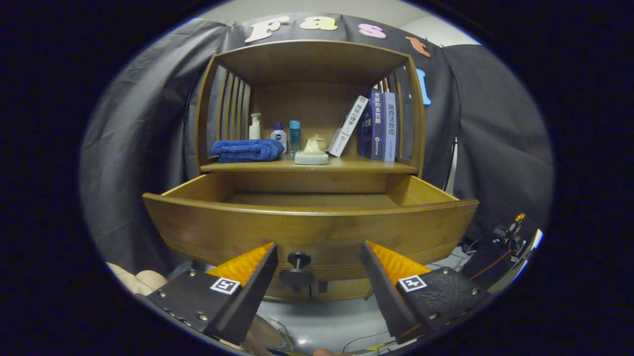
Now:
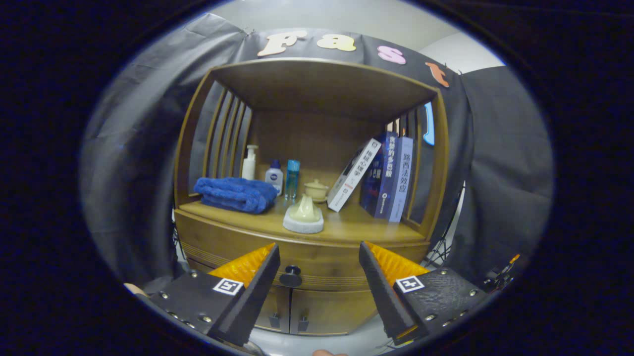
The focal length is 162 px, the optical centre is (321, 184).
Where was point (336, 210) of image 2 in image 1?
[337, 156]
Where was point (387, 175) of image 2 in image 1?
[377, 122]
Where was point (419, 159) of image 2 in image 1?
[402, 109]
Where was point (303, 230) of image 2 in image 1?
[312, 162]
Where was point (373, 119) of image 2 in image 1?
[360, 83]
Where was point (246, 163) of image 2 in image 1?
[252, 129]
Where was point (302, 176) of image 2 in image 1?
[303, 134]
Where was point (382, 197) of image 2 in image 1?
[375, 140]
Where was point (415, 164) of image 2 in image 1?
[399, 112]
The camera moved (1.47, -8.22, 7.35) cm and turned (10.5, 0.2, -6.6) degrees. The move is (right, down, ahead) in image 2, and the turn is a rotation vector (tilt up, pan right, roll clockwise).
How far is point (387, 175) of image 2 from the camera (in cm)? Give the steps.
Match in image 1: (377, 122)
Lens distortion: too large to triangulate
Estimated depth ≈ 39.4 cm
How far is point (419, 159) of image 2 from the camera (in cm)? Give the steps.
Match in image 1: (402, 109)
Lens distortion: too large to triangulate
Estimated depth ≈ 34.6 cm
